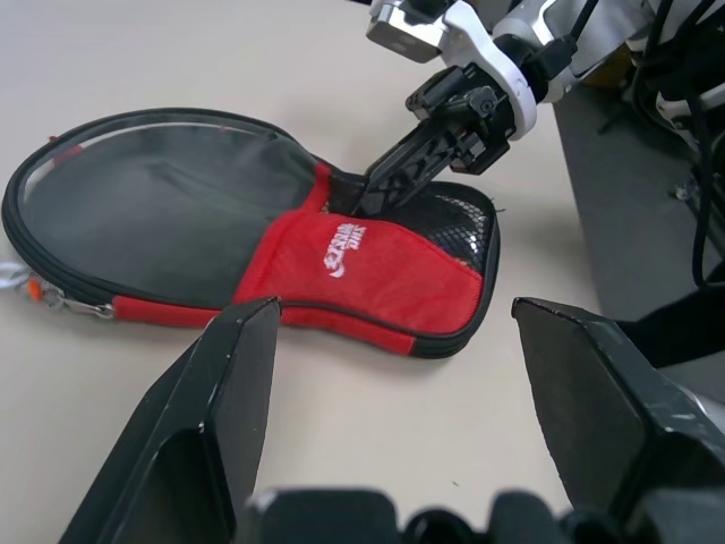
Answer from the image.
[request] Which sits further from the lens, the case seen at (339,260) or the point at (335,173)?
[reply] the point at (335,173)
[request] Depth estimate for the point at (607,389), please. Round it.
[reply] about 7 centimeters
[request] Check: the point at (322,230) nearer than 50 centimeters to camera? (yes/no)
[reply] yes
